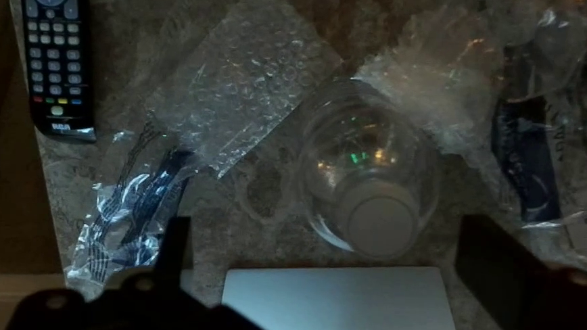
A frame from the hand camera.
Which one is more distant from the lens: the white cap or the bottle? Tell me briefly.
The bottle is deeper.
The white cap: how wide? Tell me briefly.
It measures about 2.9 cm.
